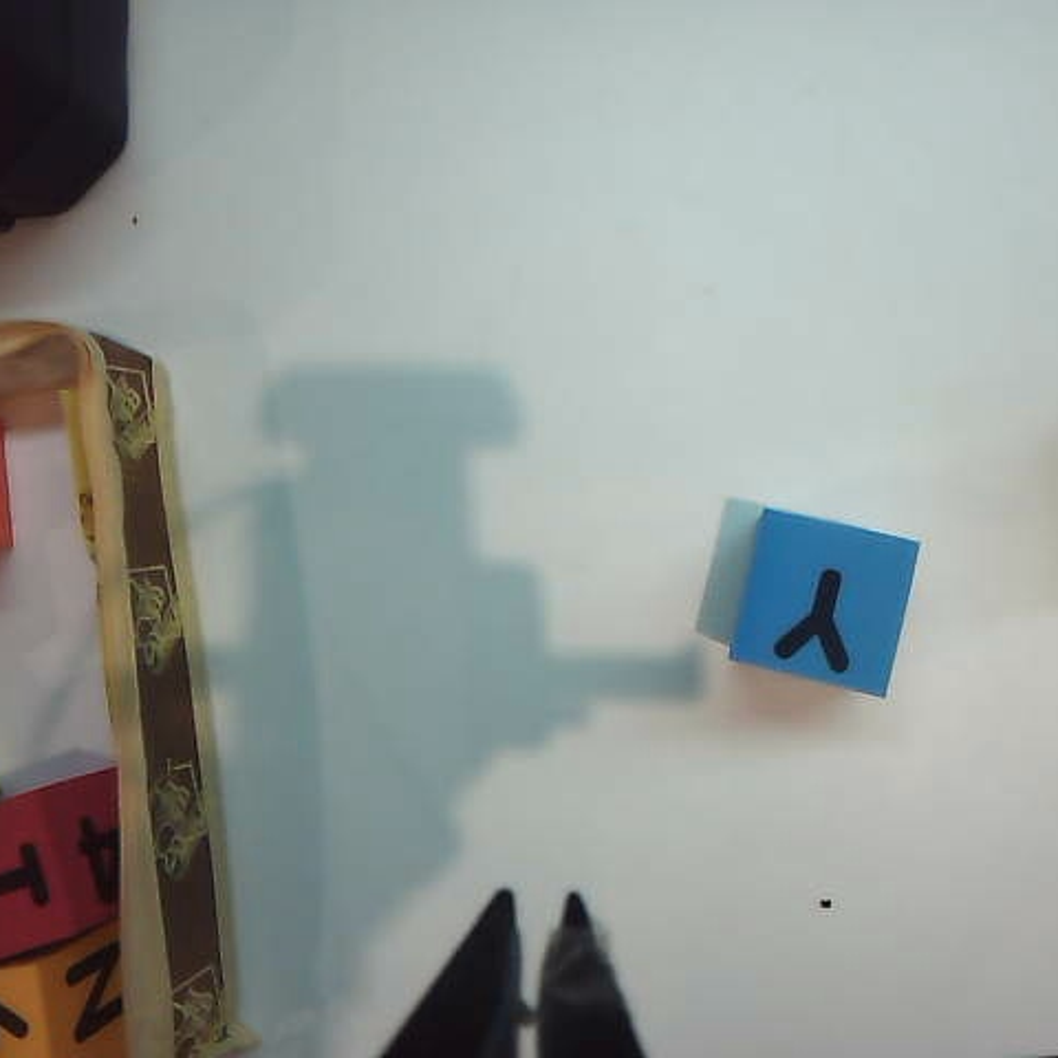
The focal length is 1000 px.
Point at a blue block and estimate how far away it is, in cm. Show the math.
Position in the image: (827, 583)
Opposite edges: (747, 584), (902, 619)
Apparent size = √((902 - 747)² + (619 - 584)²) = 159 px
Actual size ≈ 4.9 cm
Depth = focal length × actual size / apparent size = 1000 × 4.9 / 159 = 30.8 cm
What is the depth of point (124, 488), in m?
0.352
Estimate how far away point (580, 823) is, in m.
0.370
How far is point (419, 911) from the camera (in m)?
0.375
